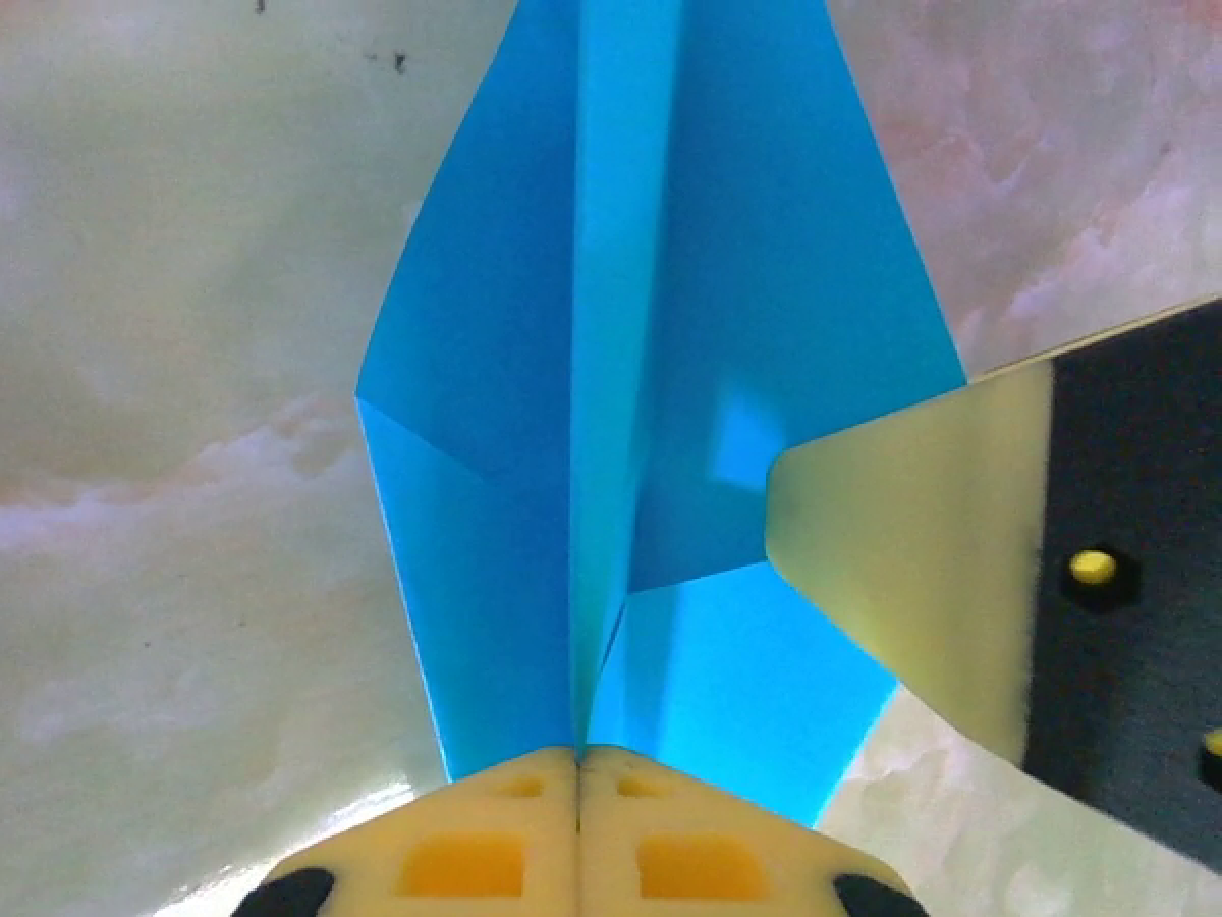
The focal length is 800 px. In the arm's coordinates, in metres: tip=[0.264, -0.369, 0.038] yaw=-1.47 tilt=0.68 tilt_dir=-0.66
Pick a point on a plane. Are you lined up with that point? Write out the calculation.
Plane: pixel (632, 388)
Spot straight below the gripper: (560, 726)
Offset right in the image ~ 0.007 m
Offset up in the image ~ 0.041 m
Image right, in the arm's axes = (cos(yaw), sin(yaw)) = (cos(-1.47), sin(-1.47)) = (0.101, -0.995)
Image up, in the arm's axes = (-sin(yaw), cos(yaw)) = (0.995, 0.101)
Move = offset right * image right + offset up * image up = 0.007 * (0.101, -0.995) + 0.041 * (0.995, 0.101) = (0.042, -0.003) m
Goal = tip + move = (0.264, -0.369) + (0.042, -0.003) = (0.306, -0.372) m
Distance to move = sqrt(0.042**2 + (-0.003)**2) = 0.042 m
Lined up (within 0.02 m)? 0.042 >= 0.02, so no
